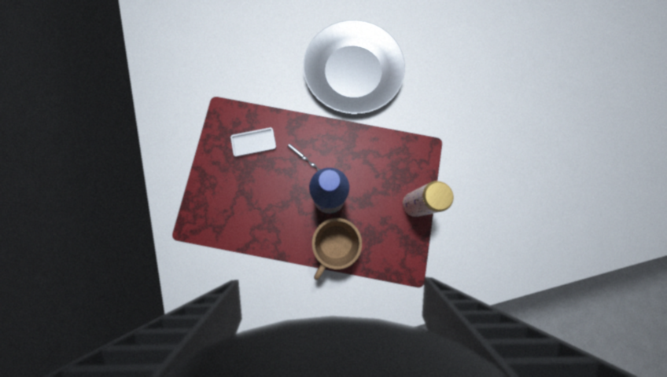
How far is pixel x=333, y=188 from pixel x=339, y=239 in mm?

around 208 millimetres

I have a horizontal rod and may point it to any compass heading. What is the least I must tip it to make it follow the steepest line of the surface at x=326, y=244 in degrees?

around 0 deg

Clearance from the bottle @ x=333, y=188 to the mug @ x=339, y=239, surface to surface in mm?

around 16 millimetres

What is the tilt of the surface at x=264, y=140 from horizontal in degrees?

around 0 deg

